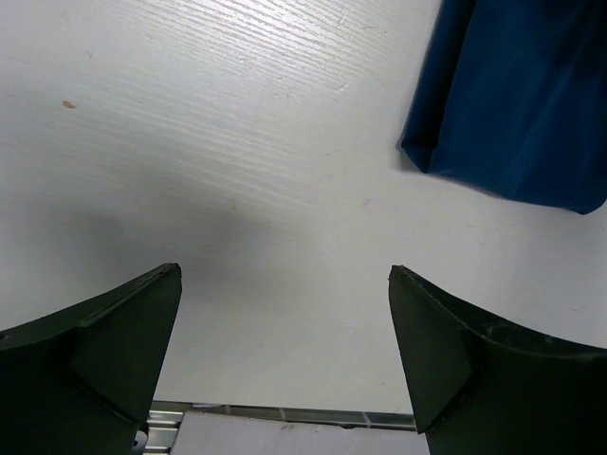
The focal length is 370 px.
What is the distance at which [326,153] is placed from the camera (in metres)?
0.255

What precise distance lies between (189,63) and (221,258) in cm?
12.7

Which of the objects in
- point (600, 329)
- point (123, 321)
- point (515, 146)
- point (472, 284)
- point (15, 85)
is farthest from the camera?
point (600, 329)

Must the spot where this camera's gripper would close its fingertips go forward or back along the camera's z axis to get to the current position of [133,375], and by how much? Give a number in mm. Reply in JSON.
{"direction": "back", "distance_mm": 42}

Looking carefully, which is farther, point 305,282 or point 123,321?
point 305,282

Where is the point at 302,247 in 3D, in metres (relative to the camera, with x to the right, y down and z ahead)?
(0.004, 0.012, 0.278)

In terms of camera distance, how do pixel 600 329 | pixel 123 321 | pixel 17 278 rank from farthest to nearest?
pixel 600 329
pixel 17 278
pixel 123 321

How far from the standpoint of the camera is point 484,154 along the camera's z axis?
0.264 meters

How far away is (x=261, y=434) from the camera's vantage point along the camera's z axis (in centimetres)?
33.5

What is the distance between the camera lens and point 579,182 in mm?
312

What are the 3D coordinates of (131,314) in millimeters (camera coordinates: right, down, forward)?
(-47, 24, 106)

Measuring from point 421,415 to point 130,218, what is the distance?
20.1 cm

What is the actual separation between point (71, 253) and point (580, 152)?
389mm

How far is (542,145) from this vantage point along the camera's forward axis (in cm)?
28.4

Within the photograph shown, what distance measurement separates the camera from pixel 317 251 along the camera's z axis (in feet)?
0.930

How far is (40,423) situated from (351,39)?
0.239 m

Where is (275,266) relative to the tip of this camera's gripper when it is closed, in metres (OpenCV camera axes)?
(-0.010, 0.010, 0.129)

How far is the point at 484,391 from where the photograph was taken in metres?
0.073

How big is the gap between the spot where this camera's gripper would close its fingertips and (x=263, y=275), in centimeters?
13.2

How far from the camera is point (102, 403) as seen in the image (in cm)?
9.1

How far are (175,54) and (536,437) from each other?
0.227 meters

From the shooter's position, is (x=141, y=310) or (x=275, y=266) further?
(x=275, y=266)

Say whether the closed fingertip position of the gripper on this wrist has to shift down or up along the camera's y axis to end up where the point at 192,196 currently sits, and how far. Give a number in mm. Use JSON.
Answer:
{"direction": "up", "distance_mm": 39}

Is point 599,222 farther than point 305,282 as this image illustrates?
Yes

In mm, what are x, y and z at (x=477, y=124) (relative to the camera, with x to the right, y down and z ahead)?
(125, -73, 255)

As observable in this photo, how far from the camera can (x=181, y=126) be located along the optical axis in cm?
22.4

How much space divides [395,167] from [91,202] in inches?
8.12
